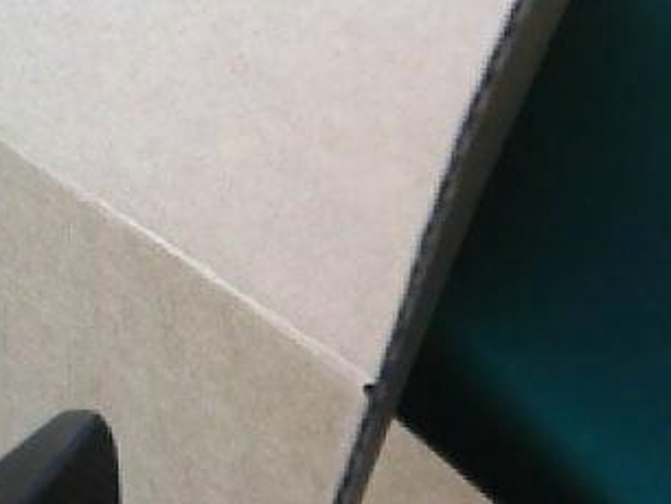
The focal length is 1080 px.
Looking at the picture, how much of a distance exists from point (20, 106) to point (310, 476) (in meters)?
0.109

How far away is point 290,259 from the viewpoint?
0.730ft

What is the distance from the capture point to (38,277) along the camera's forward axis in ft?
0.918

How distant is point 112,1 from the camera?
22.6 centimetres

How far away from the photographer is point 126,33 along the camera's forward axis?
0.228m

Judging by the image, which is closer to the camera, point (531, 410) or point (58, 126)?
point (531, 410)

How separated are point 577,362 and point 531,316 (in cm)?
1.2

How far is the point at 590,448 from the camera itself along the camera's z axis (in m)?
0.204

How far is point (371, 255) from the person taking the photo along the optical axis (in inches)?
8.25

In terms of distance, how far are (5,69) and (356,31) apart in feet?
0.337

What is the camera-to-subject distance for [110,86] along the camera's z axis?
23.6 cm

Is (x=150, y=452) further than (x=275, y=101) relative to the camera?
Yes

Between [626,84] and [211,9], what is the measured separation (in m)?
0.084

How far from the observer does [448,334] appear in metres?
0.215

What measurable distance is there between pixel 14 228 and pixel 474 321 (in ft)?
0.426

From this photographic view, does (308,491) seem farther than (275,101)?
Yes

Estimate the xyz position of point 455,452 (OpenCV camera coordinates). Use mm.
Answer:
(25, 41, 224)

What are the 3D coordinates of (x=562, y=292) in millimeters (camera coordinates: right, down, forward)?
(41, 7, 195)

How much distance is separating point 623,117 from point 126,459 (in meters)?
0.172

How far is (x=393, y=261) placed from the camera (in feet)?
0.679

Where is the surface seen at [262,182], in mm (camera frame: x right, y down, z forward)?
(-15, -14, 220)
